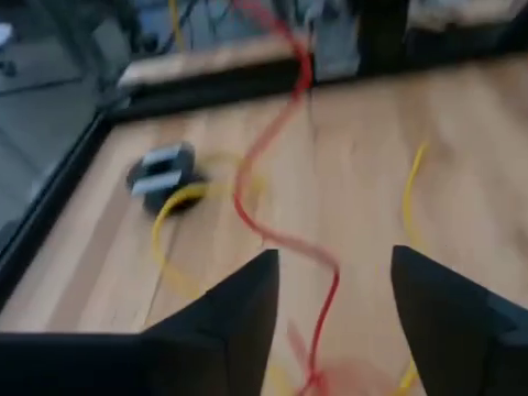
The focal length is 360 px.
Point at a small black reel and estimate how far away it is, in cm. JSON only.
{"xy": [164, 171], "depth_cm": 33.4}
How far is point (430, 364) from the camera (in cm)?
8.1
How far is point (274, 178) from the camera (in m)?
0.34
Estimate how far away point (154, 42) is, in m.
2.51
